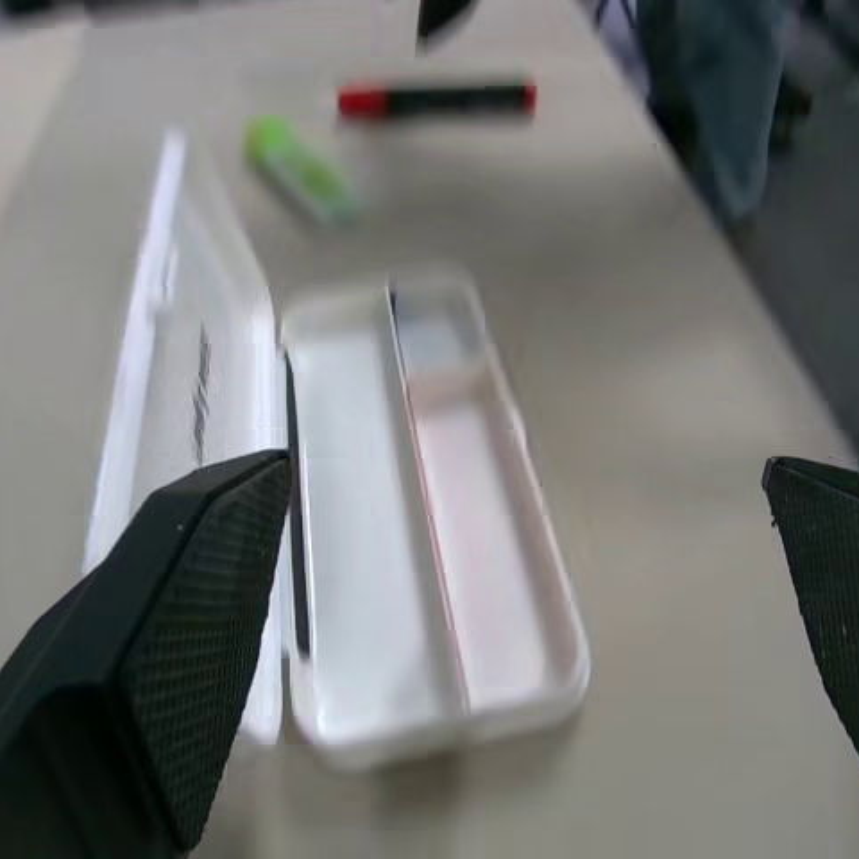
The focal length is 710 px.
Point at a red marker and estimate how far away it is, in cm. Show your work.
Location: (374, 102)
Edges: (338, 103), (535, 98)
Apparent span = sqrt((535 - 338)**2 + (103 - 98)**2) = 197 px
Real span ~ 10.4 cm
Distance = focal length * real span / apparent span = 710 * 10.4 / 197 = 37.5 cm
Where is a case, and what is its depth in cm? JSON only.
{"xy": [426, 630], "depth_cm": 18.8}
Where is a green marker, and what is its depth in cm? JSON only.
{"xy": [280, 156], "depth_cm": 34.4}
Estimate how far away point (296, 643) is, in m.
0.185
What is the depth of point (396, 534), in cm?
20.8
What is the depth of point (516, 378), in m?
0.245
